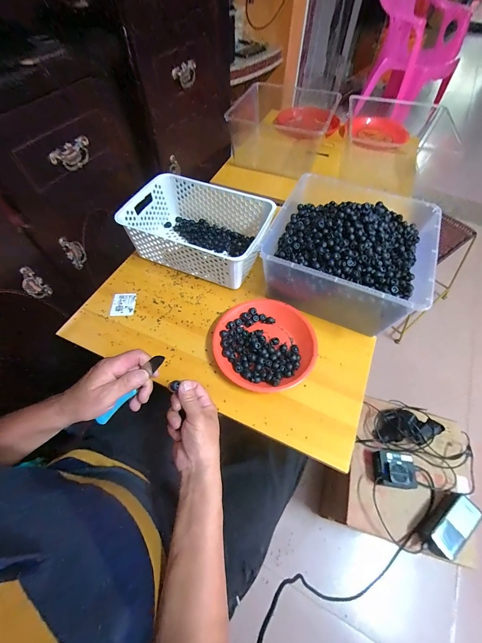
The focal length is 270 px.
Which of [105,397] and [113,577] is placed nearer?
[113,577]

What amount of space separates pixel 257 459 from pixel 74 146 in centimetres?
73.4

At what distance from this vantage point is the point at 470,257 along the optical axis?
1612 mm

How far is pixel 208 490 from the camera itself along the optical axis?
34.5cm

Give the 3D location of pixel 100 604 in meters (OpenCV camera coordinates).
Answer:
(-0.124, 0.249, 0.237)

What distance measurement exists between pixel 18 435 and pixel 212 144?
3.259 ft

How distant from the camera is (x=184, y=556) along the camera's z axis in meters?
0.32

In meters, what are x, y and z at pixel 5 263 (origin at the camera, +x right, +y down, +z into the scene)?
(-0.466, -0.115, 0.531)

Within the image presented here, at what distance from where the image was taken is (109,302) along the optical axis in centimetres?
59.3

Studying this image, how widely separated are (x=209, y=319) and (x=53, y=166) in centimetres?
43.5

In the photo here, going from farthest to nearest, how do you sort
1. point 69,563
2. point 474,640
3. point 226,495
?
point 474,640 > point 226,495 > point 69,563

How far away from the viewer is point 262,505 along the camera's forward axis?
0.53 meters

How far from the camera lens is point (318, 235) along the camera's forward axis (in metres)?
0.53

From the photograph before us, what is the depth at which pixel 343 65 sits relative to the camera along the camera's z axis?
209.2 centimetres

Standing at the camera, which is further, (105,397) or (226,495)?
(226,495)

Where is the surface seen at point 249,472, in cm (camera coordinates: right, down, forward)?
(1.8, 31.5, 56.1)

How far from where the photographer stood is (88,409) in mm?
349

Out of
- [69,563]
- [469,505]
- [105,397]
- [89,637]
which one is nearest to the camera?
[89,637]

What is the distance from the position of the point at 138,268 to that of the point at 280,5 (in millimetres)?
1476

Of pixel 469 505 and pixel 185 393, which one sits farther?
pixel 469 505

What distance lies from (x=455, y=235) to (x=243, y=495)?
1.10 meters

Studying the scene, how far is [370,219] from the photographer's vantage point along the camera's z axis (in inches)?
20.92

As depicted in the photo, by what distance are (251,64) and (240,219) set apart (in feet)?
3.55
